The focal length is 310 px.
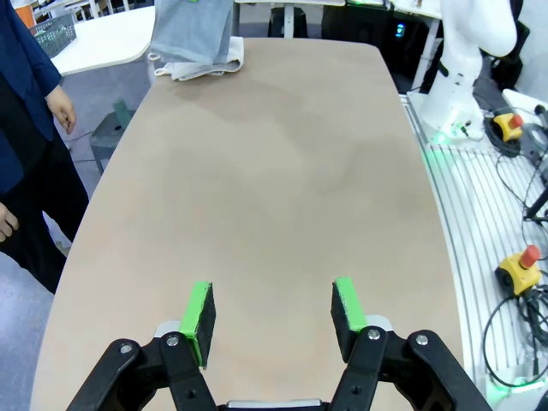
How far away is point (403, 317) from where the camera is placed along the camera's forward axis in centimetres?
37.1

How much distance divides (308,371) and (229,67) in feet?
2.184

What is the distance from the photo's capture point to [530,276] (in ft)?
1.505

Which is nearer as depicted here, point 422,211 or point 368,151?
point 422,211

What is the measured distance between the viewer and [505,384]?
38.2 cm

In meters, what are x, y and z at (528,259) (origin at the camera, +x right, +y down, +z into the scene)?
(0.506, 0.093, 0.459)

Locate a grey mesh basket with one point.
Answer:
(50, 32)

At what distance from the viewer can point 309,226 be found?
45.6 centimetres

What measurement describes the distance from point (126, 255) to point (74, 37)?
1239 mm

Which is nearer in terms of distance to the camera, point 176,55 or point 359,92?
point 176,55

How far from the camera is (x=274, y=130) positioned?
57.7 centimetres

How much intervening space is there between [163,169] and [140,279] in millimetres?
208

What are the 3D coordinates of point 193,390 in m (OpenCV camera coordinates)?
(-0.022, 0.050, 0.076)

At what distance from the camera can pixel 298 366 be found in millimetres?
343

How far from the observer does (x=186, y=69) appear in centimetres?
70.3

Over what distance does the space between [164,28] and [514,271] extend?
874 millimetres

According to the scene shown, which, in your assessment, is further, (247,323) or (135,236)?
(135,236)

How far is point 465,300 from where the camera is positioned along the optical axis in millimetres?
513
